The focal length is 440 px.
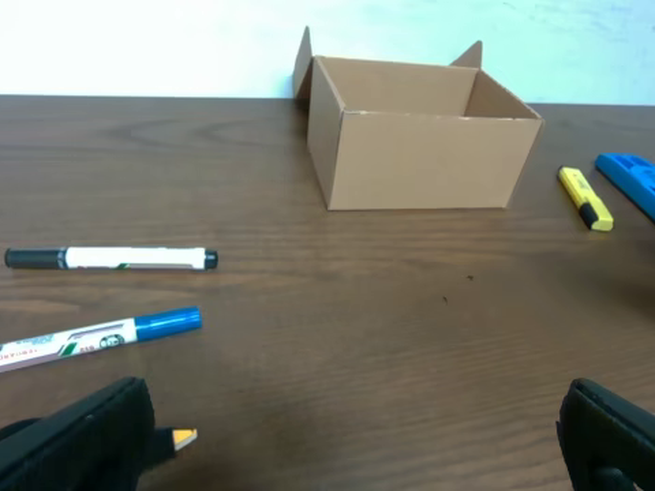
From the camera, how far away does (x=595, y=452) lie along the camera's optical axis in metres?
0.079

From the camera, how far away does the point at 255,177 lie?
0.448 metres

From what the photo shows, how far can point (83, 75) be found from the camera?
0.539 metres

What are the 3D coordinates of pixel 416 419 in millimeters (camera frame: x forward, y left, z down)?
(262, -54, 104)

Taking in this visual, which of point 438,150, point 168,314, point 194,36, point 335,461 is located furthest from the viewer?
point 194,36

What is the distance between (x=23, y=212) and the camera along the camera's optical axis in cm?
37.0

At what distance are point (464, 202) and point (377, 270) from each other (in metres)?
0.140

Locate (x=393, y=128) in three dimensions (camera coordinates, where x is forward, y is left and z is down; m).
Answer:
(0.366, -0.055, -0.097)

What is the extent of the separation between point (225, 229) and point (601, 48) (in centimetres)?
68.3

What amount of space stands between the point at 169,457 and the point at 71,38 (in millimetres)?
488

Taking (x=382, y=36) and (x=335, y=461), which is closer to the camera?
(x=335, y=461)

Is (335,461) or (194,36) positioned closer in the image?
(335,461)

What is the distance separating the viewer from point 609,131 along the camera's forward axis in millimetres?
662

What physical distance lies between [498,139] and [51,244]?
1.241 feet

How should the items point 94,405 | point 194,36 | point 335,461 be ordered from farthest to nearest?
1. point 194,36
2. point 335,461
3. point 94,405

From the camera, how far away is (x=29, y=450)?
6.6cm

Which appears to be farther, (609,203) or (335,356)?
(609,203)

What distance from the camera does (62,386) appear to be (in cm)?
25.7

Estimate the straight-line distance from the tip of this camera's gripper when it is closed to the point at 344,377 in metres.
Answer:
0.192

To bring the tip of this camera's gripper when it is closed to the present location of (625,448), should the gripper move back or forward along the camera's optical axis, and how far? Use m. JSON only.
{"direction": "back", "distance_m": 0.025}

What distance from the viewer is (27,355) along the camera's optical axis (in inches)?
10.09

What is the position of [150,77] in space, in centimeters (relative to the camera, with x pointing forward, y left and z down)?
(55.7, 21.7, -20.8)

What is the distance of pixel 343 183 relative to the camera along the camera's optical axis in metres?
0.397

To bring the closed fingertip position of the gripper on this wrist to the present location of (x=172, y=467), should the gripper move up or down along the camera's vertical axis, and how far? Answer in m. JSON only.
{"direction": "down", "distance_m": 0.079}

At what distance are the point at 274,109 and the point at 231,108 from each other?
55 mm

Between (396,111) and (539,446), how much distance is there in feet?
1.252

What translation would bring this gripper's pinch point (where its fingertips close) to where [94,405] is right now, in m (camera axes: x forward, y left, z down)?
(-0.014, 0.046, -0.005)
